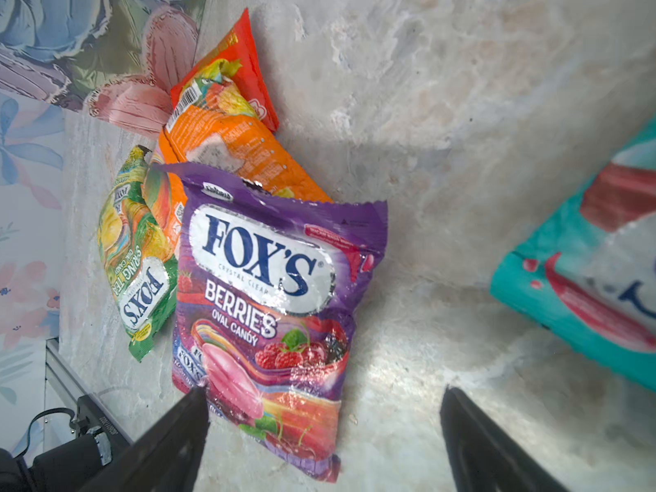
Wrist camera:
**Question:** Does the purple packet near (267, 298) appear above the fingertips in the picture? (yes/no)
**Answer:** Yes

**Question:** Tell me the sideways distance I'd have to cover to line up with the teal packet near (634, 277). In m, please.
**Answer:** 0.090 to the right

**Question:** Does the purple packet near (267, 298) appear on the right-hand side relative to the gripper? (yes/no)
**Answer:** No

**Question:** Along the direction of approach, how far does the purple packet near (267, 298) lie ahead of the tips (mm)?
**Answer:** 48

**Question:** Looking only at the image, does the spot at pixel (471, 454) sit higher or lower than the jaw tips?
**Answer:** Lower

